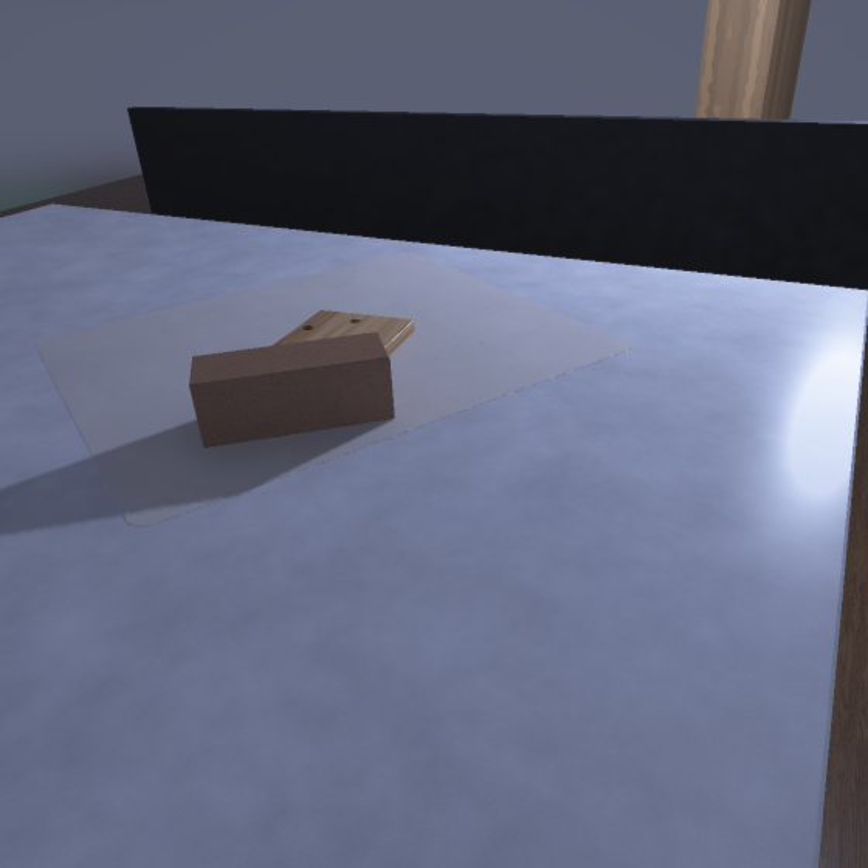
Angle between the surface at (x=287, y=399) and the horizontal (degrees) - 90 deg
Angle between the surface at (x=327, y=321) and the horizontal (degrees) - 0 deg
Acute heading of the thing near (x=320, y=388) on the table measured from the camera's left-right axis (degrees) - 13 deg
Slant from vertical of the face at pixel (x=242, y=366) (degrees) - 90 deg
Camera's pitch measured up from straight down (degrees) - 60 deg
